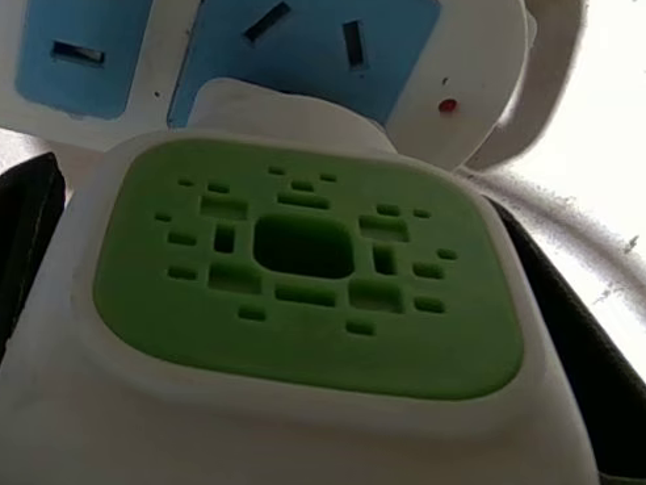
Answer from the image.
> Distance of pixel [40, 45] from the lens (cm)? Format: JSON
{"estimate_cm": 14.0}
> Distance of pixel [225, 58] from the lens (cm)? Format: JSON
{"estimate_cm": 14.3}
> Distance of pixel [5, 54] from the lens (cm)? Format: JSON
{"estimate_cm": 14.0}
